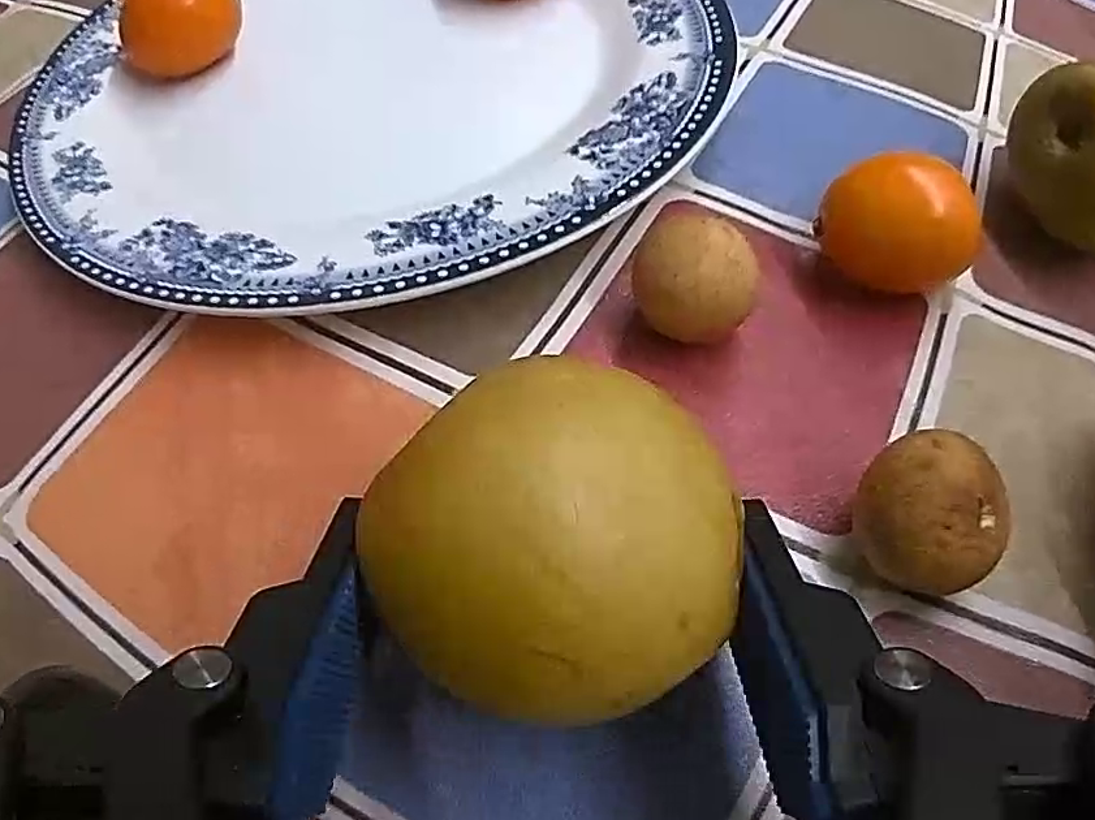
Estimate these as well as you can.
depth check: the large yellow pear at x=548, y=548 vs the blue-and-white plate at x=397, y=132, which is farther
blue-and-white plate
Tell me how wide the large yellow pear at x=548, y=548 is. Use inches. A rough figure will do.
2
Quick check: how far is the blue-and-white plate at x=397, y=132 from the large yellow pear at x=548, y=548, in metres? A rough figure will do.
0.15
